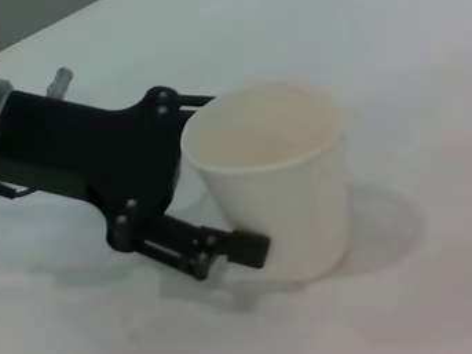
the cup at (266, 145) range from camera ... 40.0 centimetres
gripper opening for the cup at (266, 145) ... 6.1 centimetres
